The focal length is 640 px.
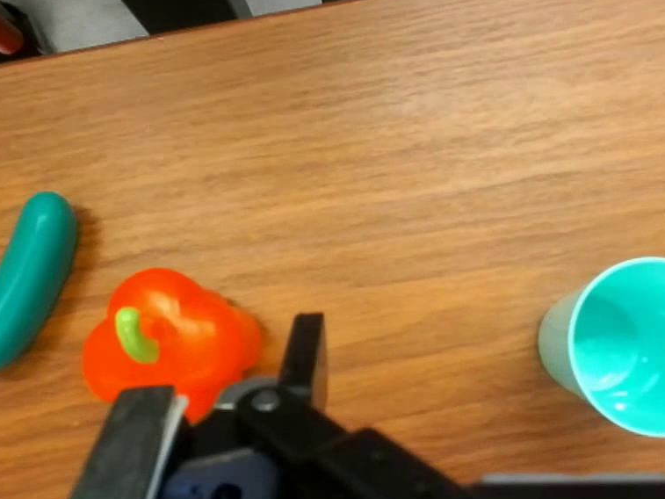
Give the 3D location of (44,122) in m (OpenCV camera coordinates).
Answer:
(-0.116, -0.051, 0.275)

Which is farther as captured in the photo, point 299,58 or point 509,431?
point 299,58

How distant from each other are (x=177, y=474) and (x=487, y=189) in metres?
0.176

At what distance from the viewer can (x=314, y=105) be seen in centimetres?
26.2

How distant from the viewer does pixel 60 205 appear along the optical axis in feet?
0.822

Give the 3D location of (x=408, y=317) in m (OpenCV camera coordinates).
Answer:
(0.030, 0.026, 0.246)

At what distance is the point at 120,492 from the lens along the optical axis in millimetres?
89

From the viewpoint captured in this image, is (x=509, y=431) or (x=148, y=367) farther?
(x=509, y=431)

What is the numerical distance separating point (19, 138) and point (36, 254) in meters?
0.058

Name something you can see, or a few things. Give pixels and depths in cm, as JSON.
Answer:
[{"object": "orange-red pepper", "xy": [174, 341], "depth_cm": 19.8}, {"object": "green cucumber", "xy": [14, 288], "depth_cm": 24.4}]

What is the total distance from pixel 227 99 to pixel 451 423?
0.156 metres

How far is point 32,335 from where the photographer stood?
254mm

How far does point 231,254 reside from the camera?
258mm

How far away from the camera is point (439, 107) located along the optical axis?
25.6 centimetres

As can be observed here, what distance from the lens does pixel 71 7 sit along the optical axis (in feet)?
3.671

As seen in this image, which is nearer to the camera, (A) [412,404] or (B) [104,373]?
(B) [104,373]

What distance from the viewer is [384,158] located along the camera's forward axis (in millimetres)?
256

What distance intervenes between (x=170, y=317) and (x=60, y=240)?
0.251 feet
